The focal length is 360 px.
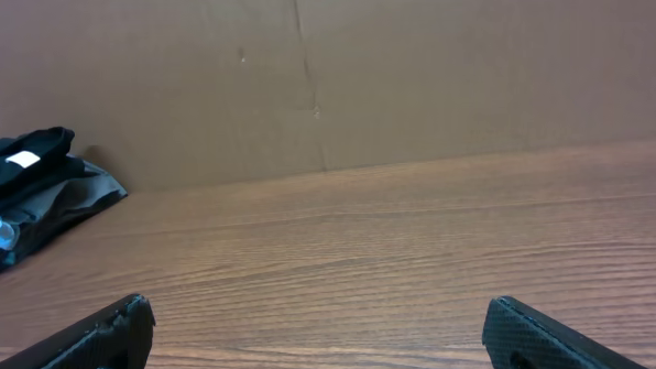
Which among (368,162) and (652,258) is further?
(368,162)

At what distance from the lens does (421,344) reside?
0.30 metres

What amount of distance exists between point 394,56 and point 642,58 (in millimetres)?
350

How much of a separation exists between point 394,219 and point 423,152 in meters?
0.19

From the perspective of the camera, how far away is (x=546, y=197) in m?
0.46

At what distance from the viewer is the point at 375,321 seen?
32.7cm

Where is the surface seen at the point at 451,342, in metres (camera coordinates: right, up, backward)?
(0.101, -0.129, -0.294)

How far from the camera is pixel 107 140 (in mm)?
666

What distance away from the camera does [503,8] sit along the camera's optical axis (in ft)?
1.67

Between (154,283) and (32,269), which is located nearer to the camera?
(154,283)

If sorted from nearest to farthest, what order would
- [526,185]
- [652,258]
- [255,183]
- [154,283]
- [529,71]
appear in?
[652,258] → [154,283] → [526,185] → [529,71] → [255,183]

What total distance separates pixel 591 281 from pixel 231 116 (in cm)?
54.2

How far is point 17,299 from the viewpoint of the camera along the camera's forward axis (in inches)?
17.65

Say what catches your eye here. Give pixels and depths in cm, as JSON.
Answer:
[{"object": "brown wall", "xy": [410, 75], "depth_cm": 56.2}]

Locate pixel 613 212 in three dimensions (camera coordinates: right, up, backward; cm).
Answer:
(32.5, -3.1, -41.2)

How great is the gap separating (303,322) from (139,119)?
50.5cm

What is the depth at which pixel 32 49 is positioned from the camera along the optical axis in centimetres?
59.8

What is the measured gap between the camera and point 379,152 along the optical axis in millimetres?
623
